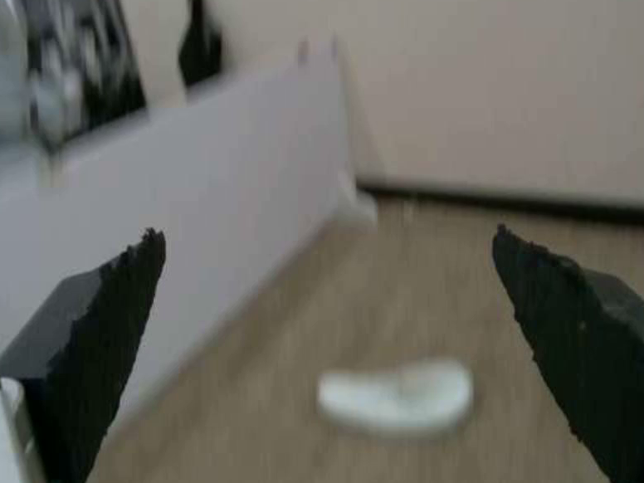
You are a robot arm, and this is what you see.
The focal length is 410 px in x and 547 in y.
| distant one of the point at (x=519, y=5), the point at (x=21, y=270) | the point at (x=519, y=5) |
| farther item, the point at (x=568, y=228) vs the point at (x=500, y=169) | the point at (x=500, y=169) |
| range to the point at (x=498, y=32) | 1.00 m |
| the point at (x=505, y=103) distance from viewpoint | 1.05 m |
